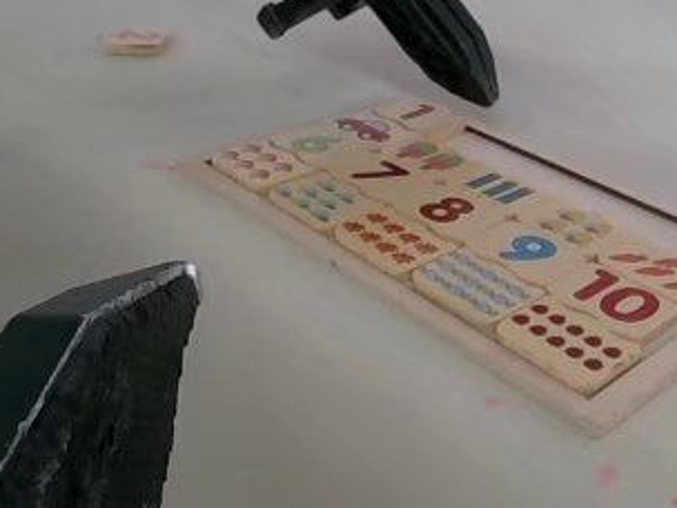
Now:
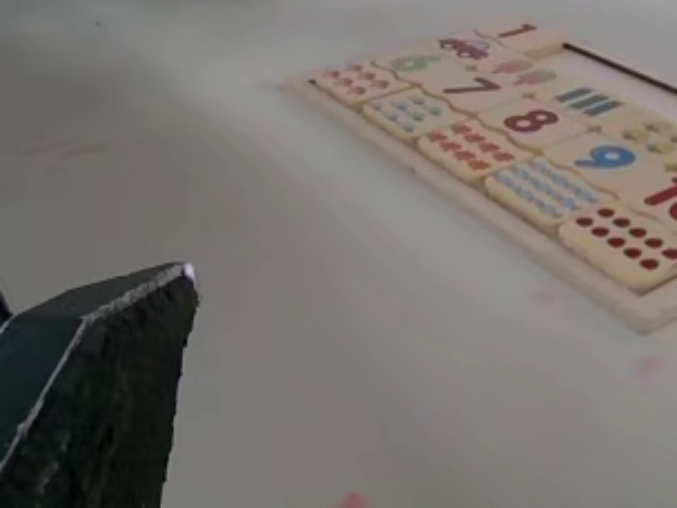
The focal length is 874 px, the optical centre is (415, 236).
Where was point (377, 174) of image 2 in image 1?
[296, 268]
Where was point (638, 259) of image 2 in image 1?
[580, 359]
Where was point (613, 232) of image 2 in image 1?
[551, 330]
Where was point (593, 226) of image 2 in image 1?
[530, 323]
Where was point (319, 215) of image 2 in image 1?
[240, 315]
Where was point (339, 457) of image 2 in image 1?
out of view
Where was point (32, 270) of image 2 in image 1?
out of view
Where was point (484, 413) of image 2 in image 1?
out of view
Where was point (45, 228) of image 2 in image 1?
out of view
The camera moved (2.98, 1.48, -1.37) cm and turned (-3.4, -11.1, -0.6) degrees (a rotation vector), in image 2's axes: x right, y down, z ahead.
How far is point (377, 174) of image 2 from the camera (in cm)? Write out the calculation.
Match in image 1: (296, 268)
Lens distortion: small
Without the rotation = (296, 268) rotated by (3.4, 11.1, 0.6) degrees = (466, 216)
Shift in x = 466 − 377 = 89 px
Pixels from centre = 466 − 415 = 51 px
Depth = (focal length × move right − pixels from centre × move ahead) ÷ shift = (874 × 2.98 − 51 × (-1.37)) ÷ 89 = (2604.52 − (-69.87)) ÷ 89 = 2674.39 ÷ 89 = 30.0 cm
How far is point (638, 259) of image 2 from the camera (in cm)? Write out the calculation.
Match in image 1: (580, 359)
Lens distortion: small
Without the rotation = (580, 359) rotated by (3.4, 11.1, 0.6) degrees = (761, 315)
Shift in x = 761 − 638 = 123 px
Pixels from centre = 761 − 415 = 346 px
Depth = (focal length × move right − pixels from centre × move ahead) ÷ shift = (874 × 2.98 − 346 × (-1.37)) ÷ 123 = (2604.52 − (-474.02)) ÷ 123 = 3078.54 ÷ 123 = 25.0 cm
